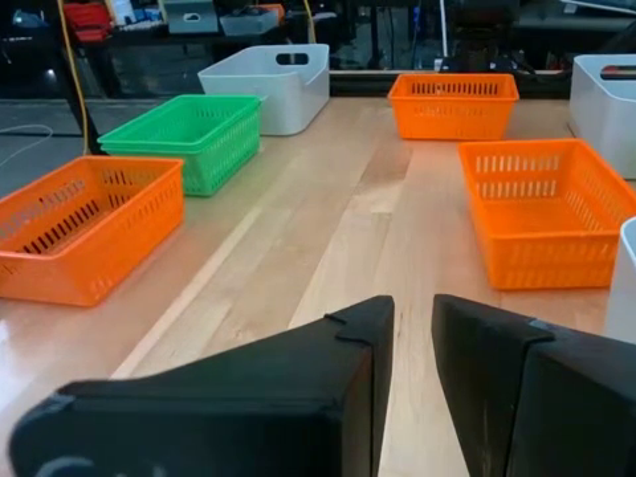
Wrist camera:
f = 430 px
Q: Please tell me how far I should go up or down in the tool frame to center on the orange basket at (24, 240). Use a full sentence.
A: The gripper's vertical error to the orange basket at (24, 240), expressed in its own frame, is 2.6 inches down.
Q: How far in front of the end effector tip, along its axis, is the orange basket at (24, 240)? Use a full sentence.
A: Ignoring sideways offset, the orange basket at (24, 240) is ahead of the fingertips along the tool axis by 9.4 inches.
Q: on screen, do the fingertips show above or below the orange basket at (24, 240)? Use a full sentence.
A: In the picture, the fingertips are below the orange basket at (24, 240).
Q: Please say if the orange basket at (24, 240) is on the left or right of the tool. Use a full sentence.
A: Horizontally, the orange basket at (24, 240) is offset from the gripper to the left.
